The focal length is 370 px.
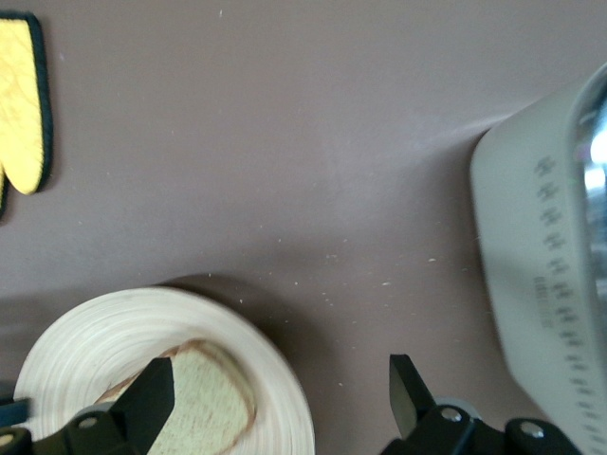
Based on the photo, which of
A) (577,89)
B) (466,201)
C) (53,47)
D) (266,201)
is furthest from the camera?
(53,47)

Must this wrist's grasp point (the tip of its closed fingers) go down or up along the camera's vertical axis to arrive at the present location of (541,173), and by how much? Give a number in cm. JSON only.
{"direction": "up", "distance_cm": 8.8}

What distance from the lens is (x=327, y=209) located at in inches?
13.74

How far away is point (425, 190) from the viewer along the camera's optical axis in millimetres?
335

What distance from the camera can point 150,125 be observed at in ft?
1.22

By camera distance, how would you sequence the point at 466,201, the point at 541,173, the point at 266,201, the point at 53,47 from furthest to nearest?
the point at 53,47
the point at 266,201
the point at 466,201
the point at 541,173

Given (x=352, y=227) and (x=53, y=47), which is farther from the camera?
(x=53, y=47)

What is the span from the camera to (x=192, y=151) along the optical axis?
36.6cm

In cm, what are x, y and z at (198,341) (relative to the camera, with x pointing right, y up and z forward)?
(-10.0, -10.5, 34.0)

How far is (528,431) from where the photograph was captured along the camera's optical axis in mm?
93

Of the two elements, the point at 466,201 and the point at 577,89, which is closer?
the point at 577,89

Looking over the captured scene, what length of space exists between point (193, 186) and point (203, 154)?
0.107 feet

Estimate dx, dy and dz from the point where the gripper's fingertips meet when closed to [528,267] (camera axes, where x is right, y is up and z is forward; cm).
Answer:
(14.8, 3.6, 6.0)

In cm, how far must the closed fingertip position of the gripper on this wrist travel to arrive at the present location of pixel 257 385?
19.0

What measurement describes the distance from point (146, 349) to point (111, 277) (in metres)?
0.09

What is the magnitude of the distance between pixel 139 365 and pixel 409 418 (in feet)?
1.08

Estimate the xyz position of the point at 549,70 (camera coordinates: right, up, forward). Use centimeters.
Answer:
(21.1, 13.7, 31.4)

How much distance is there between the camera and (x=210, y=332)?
1.098 ft

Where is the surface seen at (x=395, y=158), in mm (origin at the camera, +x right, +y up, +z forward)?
(82, 65, 337)

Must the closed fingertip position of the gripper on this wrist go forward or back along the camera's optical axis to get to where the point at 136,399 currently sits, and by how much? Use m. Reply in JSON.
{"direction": "back", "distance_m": 0.047}

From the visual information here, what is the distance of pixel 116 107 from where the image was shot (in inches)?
14.81

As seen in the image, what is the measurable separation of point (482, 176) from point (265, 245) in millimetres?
202

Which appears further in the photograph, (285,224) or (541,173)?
(285,224)

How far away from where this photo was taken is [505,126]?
25.9cm

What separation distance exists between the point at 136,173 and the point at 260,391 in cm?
24.9

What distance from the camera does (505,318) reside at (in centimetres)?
28.7

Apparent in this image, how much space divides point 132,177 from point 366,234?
246 mm
